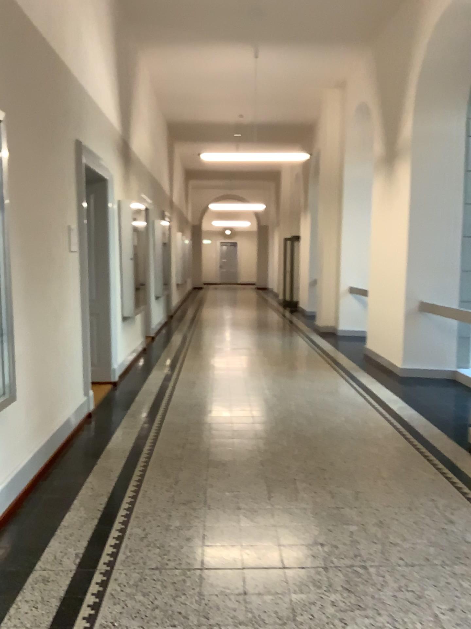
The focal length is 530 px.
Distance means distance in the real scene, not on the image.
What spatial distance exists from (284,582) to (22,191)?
104 inches

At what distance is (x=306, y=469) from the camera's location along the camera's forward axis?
3707 mm

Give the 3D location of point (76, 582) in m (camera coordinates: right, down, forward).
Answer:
(-0.73, 1.23, 2.42)

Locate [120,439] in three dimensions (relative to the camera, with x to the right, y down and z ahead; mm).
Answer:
(-936, 1022, 4250)

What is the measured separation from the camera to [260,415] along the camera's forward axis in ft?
16.1

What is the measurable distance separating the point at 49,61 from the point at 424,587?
4050 mm

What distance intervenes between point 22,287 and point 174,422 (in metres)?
1.99

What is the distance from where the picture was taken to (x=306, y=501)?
3.22 metres

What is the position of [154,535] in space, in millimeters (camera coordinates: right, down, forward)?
(-437, 1186, 2814)

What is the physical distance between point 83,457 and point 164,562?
5.02 feet

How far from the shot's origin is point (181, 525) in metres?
2.92

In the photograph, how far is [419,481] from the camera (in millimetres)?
3508

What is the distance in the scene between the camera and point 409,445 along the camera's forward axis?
418cm

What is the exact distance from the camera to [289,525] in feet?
9.61

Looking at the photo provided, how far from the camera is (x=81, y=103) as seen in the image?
4758 millimetres

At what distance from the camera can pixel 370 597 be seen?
2328mm

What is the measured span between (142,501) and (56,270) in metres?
1.84

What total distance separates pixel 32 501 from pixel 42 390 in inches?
30.0
